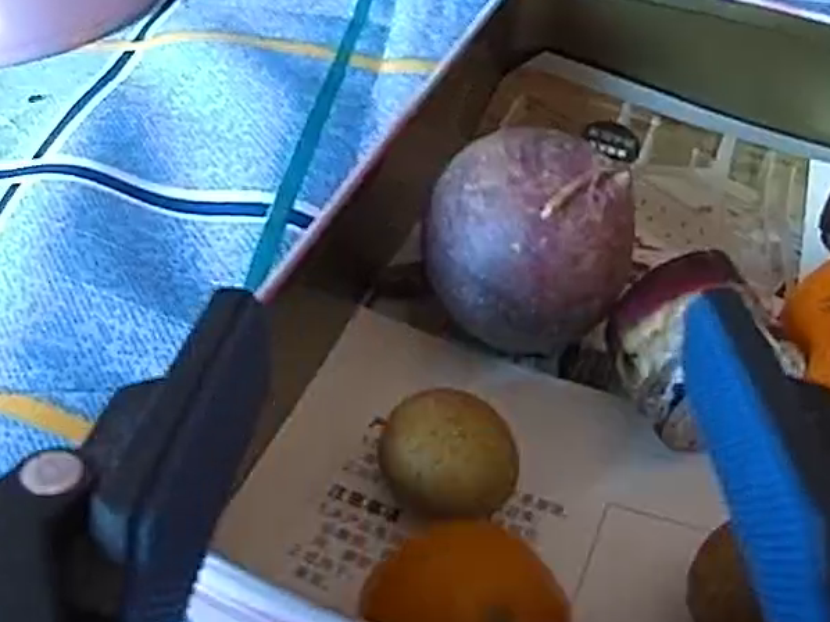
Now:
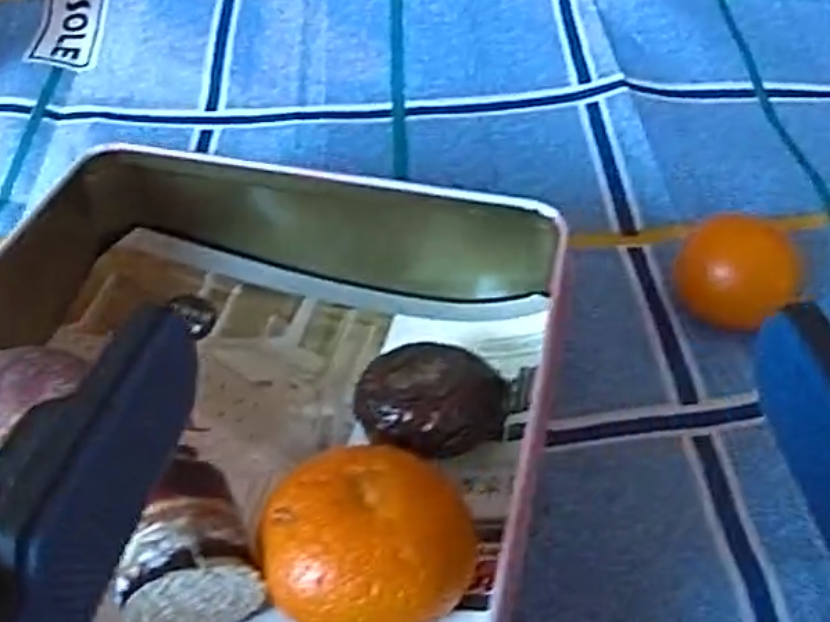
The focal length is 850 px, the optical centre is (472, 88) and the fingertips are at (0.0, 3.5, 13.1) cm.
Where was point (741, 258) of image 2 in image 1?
out of view
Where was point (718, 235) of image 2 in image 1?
out of view
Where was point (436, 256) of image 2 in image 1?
out of view
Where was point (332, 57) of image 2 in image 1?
out of view
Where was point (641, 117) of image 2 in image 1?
out of view
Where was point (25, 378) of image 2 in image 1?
[566, 151]
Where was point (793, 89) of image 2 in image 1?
out of view
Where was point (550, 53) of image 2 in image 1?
out of view
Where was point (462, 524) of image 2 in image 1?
out of view
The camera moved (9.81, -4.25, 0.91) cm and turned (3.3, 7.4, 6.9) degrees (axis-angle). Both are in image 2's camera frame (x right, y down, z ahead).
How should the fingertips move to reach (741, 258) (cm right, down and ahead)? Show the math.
Same point in image 1: out of view, so can't triangulate
Estimated depth ≈ 23.7 cm
Right of the camera ≈ 7.9 cm
Down from the camera ≈ 5.0 cm
From the fingertips = (right, down, depth) - fingertips = (7.9, 5.0, 23.7) - (0.0, 3.5, 13.1) = (7.9, 1.5, 10.6) cm
Is that point where the fingertips would close? no
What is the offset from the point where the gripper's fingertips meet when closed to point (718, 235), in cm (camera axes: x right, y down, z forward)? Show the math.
Same point in image 1: out of view, so can't triangulate
Estimated depth ≈ 24.3 cm
Right of the camera ≈ 7.3 cm
Down from the camera ≈ 4.4 cm
From the fingertips = (right, down, depth) - fingertips = (7.3, 4.4, 24.3) - (0.0, 3.5, 13.1) = (7.3, 0.9, 11.2) cm
Is that point where the fingertips would close? no
